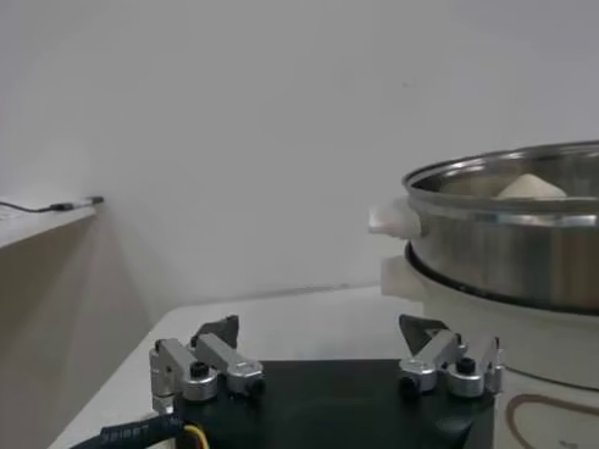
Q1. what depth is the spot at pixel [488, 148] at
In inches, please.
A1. Approximately 25.1 inches.

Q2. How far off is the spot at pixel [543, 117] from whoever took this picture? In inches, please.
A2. Estimated at 24.4 inches.

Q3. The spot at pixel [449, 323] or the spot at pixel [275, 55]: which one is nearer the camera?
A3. The closer one is the spot at pixel [449, 323].

